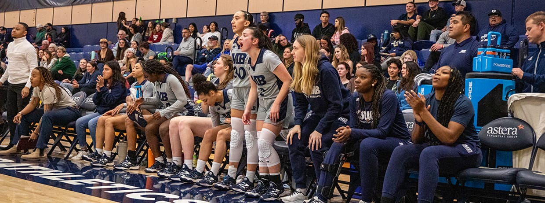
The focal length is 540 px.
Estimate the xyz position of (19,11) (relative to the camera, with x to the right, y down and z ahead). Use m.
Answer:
(-8.95, -3.19, 19.20)

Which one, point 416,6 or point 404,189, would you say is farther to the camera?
point 416,6

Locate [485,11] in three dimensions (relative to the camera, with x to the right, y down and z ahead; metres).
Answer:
(3.53, -1.49, 9.01)

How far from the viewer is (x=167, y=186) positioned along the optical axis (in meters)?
4.98

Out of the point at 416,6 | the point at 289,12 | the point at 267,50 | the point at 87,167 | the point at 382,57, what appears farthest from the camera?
the point at 289,12

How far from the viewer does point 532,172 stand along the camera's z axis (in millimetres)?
3520

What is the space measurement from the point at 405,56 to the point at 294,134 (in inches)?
105

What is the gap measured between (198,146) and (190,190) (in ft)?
4.44

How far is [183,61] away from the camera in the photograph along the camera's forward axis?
1115 centimetres

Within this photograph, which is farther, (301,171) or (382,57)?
(382,57)

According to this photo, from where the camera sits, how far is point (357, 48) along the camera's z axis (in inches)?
301

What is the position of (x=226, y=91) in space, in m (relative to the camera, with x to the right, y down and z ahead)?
(-0.47, -0.10, 5.49)

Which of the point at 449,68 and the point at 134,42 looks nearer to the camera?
the point at 449,68

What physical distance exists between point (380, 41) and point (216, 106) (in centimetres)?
516

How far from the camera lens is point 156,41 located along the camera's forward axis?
44.1 ft

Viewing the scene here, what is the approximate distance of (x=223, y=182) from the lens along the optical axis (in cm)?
494

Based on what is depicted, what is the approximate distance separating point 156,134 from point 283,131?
1.74 m

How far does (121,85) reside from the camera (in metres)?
6.79

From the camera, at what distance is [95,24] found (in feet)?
54.1

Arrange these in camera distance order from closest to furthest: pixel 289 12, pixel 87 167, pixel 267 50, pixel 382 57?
1. pixel 267 50
2. pixel 87 167
3. pixel 382 57
4. pixel 289 12

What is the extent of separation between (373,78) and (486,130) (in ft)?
3.10

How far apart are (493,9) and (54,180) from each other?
7.17 m

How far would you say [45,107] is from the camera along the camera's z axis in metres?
7.12
